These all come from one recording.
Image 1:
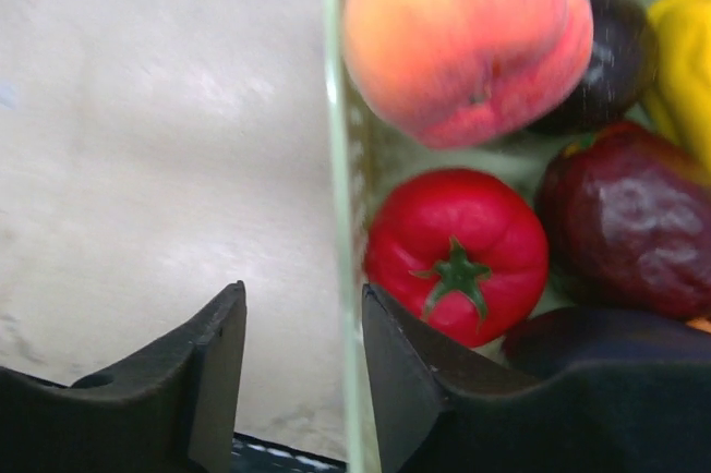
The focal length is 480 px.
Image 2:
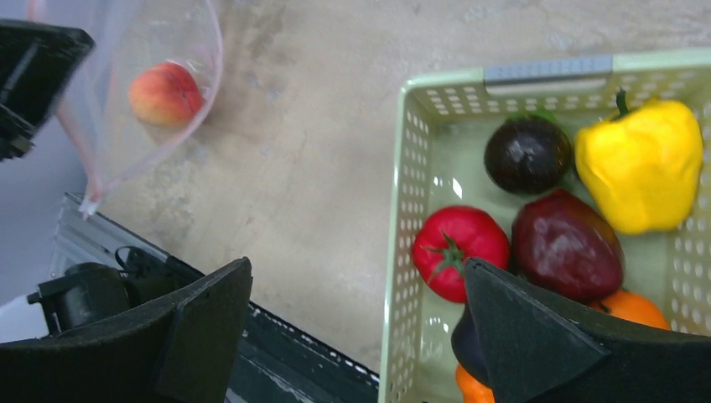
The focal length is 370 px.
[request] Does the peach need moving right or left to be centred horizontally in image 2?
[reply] Right
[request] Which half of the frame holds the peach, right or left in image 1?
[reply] Right
